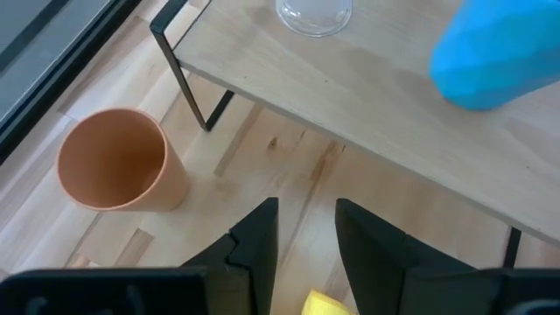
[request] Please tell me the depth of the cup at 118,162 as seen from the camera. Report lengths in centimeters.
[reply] 28.9 centimeters.
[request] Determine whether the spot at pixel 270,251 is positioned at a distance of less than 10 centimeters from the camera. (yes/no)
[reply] Yes.
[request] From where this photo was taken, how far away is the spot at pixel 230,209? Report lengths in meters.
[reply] 0.339 meters.
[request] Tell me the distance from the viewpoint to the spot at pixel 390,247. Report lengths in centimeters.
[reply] 6.7 centimeters.
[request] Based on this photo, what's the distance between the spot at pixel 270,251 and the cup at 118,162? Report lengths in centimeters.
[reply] 26.7 centimeters.
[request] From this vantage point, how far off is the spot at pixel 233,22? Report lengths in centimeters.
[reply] 23.7 centimeters.
